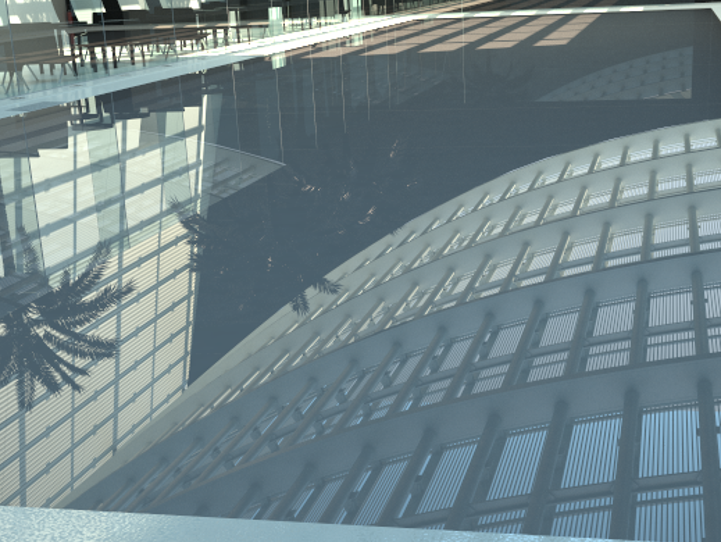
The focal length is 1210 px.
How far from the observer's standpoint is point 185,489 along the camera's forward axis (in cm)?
357

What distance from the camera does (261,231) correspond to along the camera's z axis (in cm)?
728

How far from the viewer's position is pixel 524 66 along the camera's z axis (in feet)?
60.1

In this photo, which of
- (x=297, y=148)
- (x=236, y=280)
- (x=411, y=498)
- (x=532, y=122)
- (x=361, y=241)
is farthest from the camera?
(x=532, y=122)

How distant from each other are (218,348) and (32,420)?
3.13 ft

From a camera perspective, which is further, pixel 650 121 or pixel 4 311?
pixel 650 121

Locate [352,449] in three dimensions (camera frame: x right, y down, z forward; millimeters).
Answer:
(-27, 567, 3810)

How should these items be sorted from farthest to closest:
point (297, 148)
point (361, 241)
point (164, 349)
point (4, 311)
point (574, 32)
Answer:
point (574, 32), point (297, 148), point (361, 241), point (4, 311), point (164, 349)

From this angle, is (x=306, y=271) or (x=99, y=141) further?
(x=99, y=141)

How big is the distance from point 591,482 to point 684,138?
7.26 meters

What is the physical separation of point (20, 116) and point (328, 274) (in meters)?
9.50

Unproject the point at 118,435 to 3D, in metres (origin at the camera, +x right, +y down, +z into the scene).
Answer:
(-0.81, 0.55, 4.04)

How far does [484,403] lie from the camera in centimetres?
416

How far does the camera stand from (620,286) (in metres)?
5.60

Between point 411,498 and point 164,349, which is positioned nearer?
point 411,498

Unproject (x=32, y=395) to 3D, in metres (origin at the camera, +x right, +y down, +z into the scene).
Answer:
(-1.22, 0.46, 4.51)

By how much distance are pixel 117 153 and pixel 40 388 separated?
663 cm

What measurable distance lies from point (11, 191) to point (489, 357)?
5.58 meters

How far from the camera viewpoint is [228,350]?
16.2ft

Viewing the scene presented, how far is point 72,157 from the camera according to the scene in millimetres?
10850

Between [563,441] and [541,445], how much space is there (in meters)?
0.08

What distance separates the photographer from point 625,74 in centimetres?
1621

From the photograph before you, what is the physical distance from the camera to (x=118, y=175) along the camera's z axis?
31.8ft
